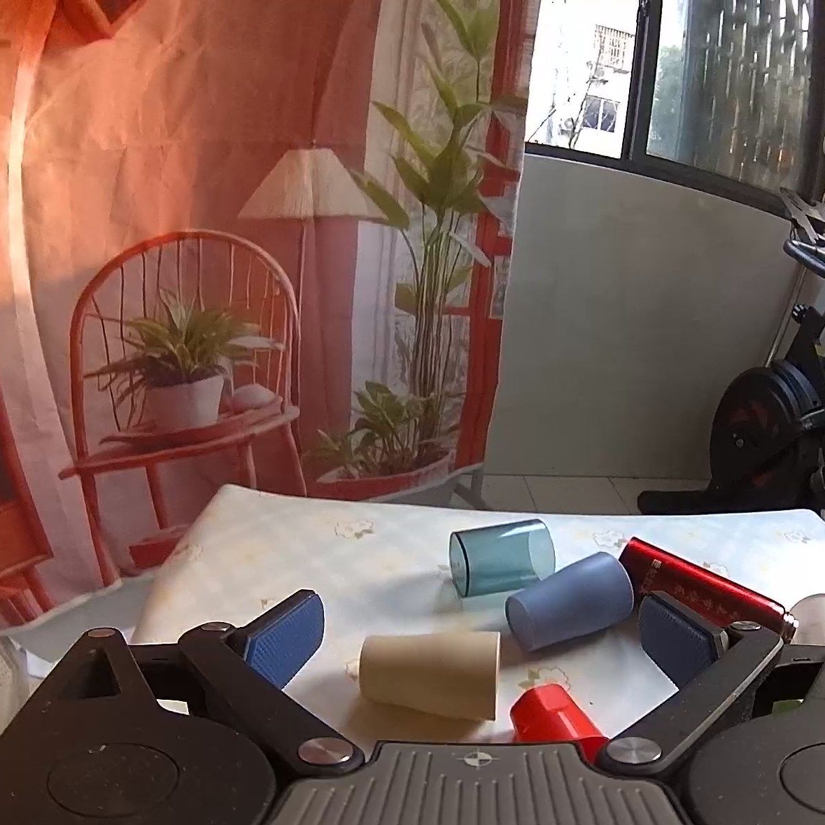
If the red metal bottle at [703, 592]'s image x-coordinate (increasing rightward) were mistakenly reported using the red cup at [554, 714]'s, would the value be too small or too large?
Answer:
Too small.
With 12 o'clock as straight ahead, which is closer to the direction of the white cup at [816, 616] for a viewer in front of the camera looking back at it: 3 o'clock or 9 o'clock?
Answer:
9 o'clock.
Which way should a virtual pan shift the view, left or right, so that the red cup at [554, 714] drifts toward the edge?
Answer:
Left.
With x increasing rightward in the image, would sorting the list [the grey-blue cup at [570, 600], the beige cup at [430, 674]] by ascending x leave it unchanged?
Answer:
No.
